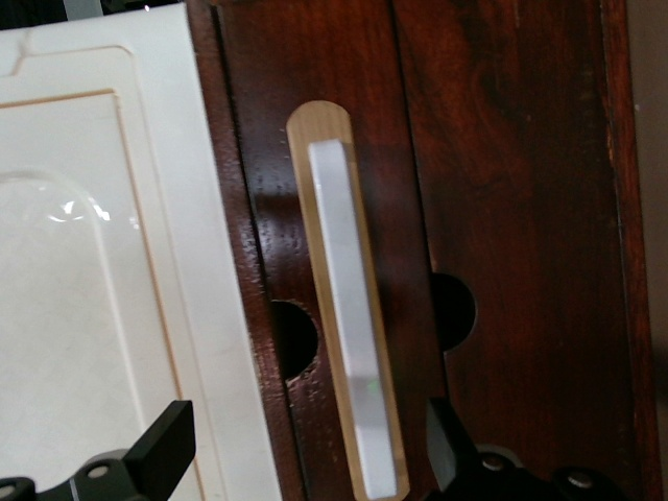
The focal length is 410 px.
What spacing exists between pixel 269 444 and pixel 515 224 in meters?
0.169

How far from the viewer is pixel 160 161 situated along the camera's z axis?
19.2 cm

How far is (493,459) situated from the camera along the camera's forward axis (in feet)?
0.338

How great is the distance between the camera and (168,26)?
18.5 centimetres

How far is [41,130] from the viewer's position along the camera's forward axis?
188 millimetres

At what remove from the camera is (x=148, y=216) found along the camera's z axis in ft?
0.641

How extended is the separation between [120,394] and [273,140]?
15.1 cm

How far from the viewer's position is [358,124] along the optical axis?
19.1cm

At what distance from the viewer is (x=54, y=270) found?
0.648ft

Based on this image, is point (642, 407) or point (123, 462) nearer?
point (123, 462)

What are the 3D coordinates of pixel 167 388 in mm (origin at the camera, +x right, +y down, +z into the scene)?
(-87, 68, 207)

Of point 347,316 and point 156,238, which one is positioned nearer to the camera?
point 347,316

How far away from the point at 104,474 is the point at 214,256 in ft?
0.370

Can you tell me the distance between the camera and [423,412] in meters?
0.211

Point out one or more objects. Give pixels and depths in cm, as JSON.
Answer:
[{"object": "white panel", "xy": [96, 276], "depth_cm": 19.8}]

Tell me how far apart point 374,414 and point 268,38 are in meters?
0.177

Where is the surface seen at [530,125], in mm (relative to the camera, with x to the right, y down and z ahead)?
(93, -63, 194)

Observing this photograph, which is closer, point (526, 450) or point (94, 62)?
point (94, 62)
